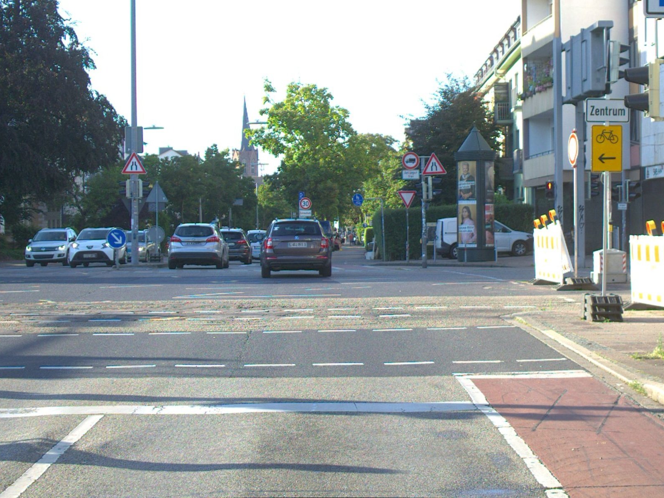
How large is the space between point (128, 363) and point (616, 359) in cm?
501

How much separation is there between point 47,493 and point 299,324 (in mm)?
11572

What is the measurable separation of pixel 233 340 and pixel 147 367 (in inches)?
120

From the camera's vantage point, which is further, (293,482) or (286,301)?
(286,301)

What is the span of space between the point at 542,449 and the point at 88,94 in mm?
72308

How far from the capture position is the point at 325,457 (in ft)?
29.8

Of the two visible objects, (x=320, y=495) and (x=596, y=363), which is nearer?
(x=320, y=495)

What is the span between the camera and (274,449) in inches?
367

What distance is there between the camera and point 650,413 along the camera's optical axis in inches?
434

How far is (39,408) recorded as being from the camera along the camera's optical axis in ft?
37.4

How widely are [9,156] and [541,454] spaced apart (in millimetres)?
69627

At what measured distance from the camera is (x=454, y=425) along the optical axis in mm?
10559

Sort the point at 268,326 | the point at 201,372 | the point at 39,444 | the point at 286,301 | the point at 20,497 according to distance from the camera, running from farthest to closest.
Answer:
the point at 286,301 → the point at 268,326 → the point at 201,372 → the point at 39,444 → the point at 20,497

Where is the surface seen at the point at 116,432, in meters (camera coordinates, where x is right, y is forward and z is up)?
(-1.53, 10.06, -1.29)

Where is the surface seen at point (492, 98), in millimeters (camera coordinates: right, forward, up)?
(8717, 77278, 8120)

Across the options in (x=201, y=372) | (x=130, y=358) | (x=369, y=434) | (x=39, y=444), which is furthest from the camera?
(x=130, y=358)

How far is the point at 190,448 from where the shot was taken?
9487 mm

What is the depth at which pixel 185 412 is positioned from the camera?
11068 millimetres

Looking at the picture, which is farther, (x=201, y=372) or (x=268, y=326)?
(x=268, y=326)

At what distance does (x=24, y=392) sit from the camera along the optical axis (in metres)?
12.3

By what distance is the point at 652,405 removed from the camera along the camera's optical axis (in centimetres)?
1147

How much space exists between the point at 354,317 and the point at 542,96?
147 feet

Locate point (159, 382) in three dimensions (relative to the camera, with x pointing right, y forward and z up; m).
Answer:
(-1.58, 12.98, -1.21)
